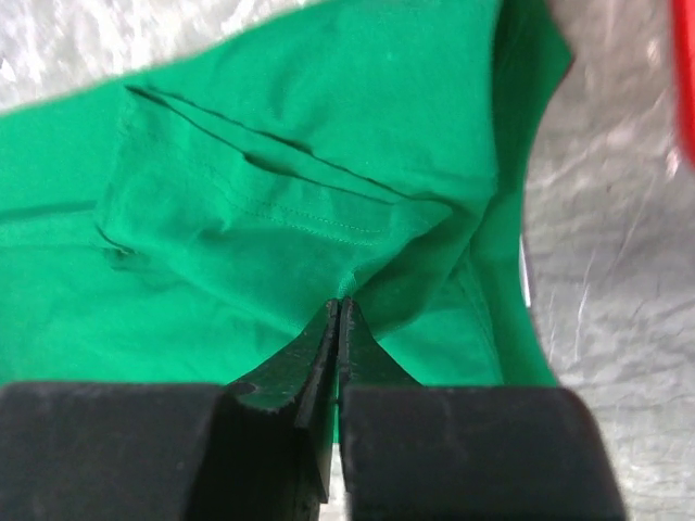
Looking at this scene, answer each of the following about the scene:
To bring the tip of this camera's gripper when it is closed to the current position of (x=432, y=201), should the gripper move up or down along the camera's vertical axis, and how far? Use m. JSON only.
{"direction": "up", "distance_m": 0.042}

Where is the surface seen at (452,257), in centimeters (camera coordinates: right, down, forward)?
(4.1, 0.0, 18.2)

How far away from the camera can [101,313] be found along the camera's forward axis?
0.286 metres

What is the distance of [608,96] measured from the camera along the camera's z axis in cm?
15.4

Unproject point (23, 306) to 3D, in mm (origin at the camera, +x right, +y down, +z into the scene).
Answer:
(-256, 37, 324)

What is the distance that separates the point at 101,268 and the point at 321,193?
0.174 m

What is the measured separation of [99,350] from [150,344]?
0.055 m

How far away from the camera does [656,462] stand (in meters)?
0.182

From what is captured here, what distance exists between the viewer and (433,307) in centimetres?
19.5

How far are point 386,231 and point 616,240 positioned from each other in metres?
0.092

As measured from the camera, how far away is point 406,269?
18.6cm

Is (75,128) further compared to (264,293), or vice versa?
(75,128)

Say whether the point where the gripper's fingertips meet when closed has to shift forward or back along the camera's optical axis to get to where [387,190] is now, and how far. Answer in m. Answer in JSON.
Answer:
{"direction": "forward", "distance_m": 0.040}

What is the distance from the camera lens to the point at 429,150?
17.7cm

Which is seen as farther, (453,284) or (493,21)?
(453,284)

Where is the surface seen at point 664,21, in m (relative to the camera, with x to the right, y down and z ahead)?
(0.104, -0.080, 0.143)

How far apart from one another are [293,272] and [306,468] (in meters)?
0.152

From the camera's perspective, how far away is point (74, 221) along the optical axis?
27.0cm

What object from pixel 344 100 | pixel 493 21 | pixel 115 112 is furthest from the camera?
pixel 115 112

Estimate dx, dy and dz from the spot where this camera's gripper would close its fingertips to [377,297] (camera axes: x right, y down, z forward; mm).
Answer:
(15, -1, 39)

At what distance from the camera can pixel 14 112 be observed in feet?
0.892

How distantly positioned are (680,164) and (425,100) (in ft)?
0.314

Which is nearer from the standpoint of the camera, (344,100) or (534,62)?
(534,62)

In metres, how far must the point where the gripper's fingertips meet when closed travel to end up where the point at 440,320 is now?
0.065

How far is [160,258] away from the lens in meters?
0.246

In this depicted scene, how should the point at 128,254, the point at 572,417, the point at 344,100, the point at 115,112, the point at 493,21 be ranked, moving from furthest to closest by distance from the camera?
the point at 128,254
the point at 115,112
the point at 344,100
the point at 493,21
the point at 572,417

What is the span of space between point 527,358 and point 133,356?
24.8 cm
